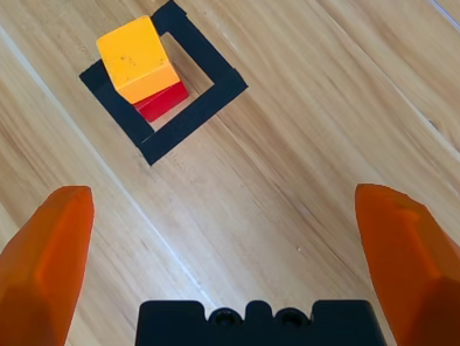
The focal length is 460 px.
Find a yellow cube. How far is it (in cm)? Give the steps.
Pixel: (140, 69)
Opposite edges: (120, 28), (152, 95)
Span in pixels = √((152 - 120)² + (95 - 28)²) = 74 px
Actual span ≈ 5.0 cm
Depth = focal length × actual span / span in pixels = 460 × 5.0 / 74 = 31.1 cm
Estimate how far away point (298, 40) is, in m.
0.370
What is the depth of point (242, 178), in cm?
36.3
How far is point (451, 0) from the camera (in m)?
0.358
